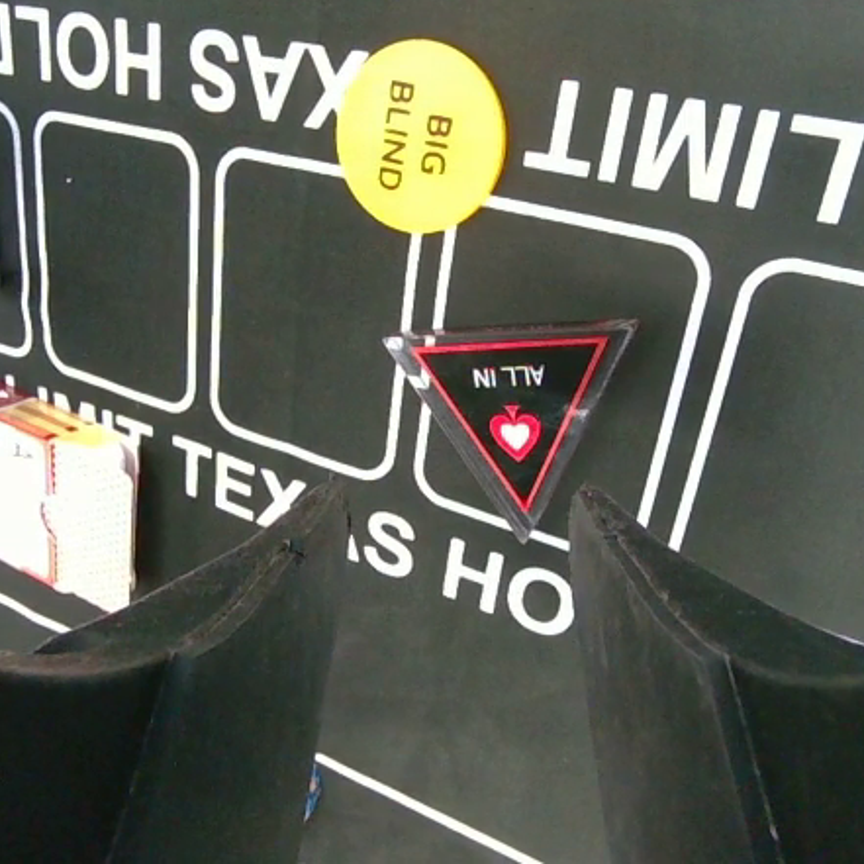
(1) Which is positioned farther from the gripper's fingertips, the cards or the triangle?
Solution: the cards
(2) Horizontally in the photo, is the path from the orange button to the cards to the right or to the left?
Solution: left
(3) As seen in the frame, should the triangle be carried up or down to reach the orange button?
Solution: up
